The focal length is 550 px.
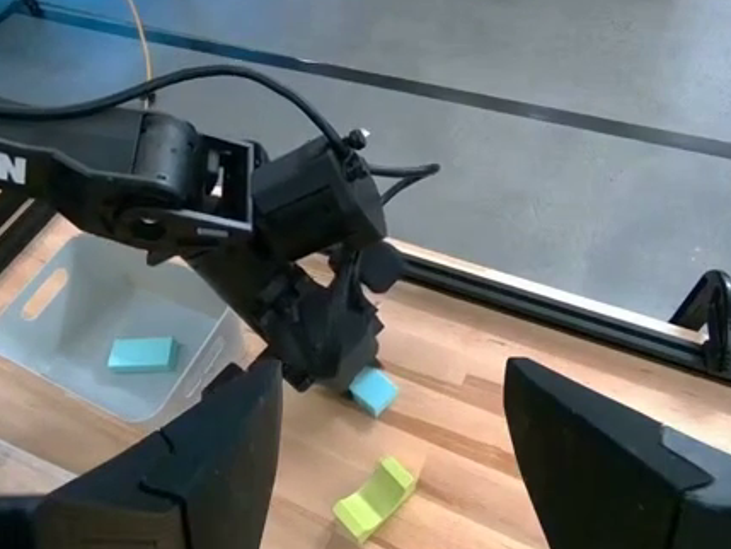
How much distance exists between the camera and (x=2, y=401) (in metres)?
0.520

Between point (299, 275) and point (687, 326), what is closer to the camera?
point (299, 275)

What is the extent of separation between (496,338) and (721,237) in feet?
4.603

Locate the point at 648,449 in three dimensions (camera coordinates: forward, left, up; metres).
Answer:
(0.070, -0.035, -0.022)

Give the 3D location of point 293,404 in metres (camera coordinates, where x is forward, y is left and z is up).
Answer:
(0.491, 0.064, -0.117)

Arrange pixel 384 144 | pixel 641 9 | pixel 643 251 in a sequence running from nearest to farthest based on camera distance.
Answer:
pixel 643 251
pixel 384 144
pixel 641 9

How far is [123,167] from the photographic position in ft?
0.938

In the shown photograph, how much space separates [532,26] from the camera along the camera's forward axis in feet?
7.421

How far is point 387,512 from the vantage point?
1.385 ft

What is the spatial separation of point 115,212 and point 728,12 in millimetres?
2621

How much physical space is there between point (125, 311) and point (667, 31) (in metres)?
2.338

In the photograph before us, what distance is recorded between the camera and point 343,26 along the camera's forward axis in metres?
2.395

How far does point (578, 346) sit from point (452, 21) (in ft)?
7.084

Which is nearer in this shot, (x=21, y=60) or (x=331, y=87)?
(x=331, y=87)

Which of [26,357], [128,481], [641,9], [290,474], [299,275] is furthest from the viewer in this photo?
[641,9]

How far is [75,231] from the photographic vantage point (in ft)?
2.104

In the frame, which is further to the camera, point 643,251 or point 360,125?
point 360,125

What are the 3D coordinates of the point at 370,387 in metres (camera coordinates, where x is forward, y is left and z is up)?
(0.476, -0.004, -0.098)

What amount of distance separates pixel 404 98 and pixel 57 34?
1.789 meters

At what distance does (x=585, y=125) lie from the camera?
190.4 centimetres

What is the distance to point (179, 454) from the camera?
6.6 cm

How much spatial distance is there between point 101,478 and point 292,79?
2318mm

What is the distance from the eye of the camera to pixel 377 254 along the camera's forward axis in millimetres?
382
